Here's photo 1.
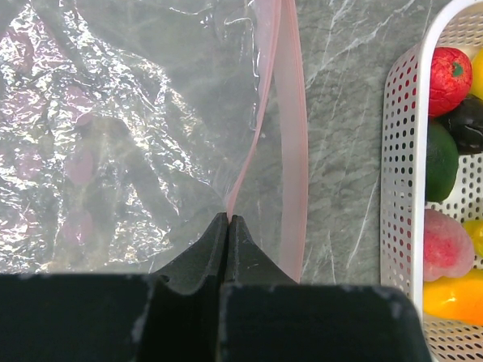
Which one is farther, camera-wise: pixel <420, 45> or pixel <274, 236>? pixel <274, 236>
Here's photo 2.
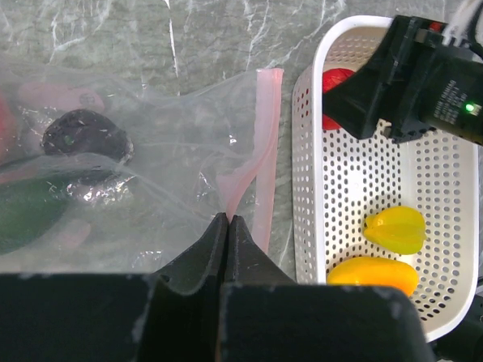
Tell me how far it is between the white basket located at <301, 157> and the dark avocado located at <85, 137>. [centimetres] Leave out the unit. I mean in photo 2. 21.7
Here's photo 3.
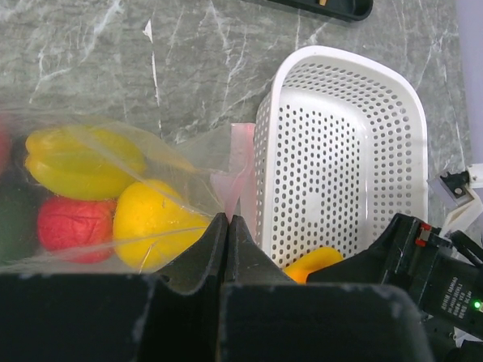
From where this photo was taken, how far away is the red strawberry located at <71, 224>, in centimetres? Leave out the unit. 24.6
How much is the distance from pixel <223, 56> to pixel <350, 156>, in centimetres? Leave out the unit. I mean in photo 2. 20.5
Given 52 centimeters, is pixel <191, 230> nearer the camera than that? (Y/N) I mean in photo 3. Y
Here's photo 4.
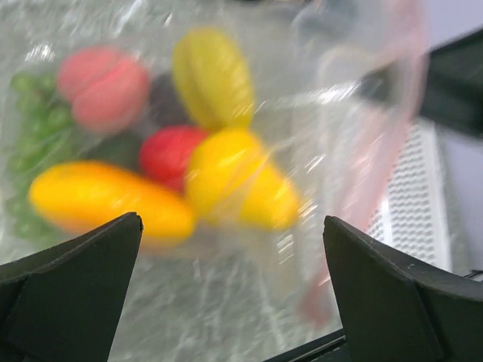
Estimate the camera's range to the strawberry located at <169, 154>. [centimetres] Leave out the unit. 23.5
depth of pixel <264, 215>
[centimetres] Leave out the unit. 22.6
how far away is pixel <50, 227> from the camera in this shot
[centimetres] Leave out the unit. 28.9
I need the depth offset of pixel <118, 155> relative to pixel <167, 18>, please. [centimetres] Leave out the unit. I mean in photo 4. -6.5
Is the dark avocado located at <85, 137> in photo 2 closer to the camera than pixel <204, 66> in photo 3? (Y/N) Y
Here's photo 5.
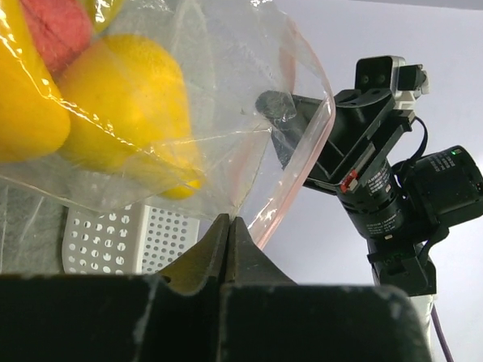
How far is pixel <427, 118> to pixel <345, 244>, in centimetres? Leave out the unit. 36.7
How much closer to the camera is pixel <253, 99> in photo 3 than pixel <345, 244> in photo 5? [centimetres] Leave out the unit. 35.2
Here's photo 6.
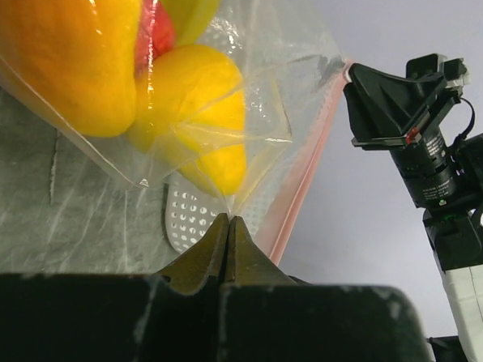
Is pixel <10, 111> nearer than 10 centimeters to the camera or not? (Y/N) N
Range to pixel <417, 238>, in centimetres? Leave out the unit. 72.2
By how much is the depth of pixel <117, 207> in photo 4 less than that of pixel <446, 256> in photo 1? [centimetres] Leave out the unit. 6.1
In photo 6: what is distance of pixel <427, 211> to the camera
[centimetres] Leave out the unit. 39.3
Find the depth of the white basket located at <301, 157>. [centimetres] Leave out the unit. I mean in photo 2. 34.2
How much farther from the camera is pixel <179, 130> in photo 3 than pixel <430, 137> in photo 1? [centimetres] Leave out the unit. 7.3
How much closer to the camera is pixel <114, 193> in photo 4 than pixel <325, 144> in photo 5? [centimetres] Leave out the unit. 3.7
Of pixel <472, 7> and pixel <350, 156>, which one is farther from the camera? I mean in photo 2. pixel <350, 156>
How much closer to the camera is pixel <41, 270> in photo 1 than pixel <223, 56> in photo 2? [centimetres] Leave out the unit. 7.0
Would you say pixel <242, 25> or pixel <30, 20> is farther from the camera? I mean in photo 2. pixel <242, 25>
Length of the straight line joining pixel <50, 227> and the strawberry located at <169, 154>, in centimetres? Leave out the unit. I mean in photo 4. 14.7
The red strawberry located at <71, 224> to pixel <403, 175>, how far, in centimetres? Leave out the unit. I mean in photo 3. 41.6
